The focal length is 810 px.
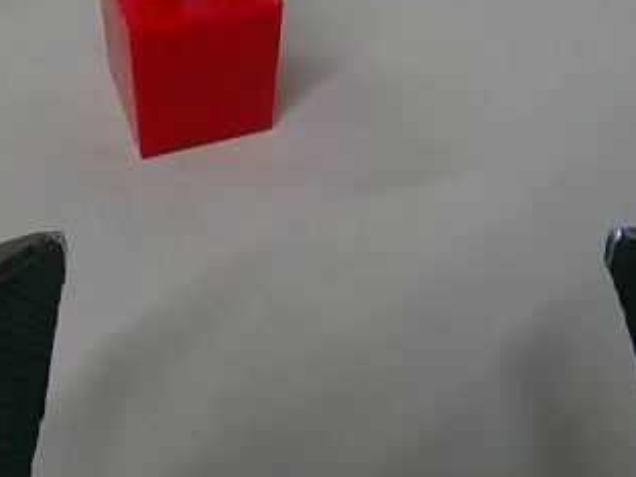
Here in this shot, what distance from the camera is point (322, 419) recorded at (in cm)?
13.4

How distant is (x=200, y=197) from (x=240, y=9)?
0.126ft

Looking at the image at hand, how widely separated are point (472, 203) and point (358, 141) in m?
0.03

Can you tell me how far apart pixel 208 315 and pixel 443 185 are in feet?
0.18

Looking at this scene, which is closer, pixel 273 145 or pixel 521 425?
pixel 521 425

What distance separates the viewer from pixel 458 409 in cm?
13.6

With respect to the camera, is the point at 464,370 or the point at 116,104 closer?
the point at 464,370

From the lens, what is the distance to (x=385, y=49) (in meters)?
0.19

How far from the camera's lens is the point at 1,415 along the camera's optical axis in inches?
3.02

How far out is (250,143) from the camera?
171mm

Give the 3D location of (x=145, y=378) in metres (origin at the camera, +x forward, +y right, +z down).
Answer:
(0.135, -0.029, 0.023)

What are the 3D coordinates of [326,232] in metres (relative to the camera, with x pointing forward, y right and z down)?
(0.158, 0.002, -0.001)

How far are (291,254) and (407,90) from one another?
5.3 cm

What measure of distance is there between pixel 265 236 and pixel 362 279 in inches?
0.81

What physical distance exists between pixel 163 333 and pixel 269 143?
5.1cm

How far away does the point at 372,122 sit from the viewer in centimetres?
17.6

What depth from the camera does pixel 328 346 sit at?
0.14 metres

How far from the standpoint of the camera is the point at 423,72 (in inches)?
7.35

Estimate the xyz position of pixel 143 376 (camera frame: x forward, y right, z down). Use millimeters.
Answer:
(135, -29, 23)

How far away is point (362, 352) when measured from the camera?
0.14m

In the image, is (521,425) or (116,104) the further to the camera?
(116,104)
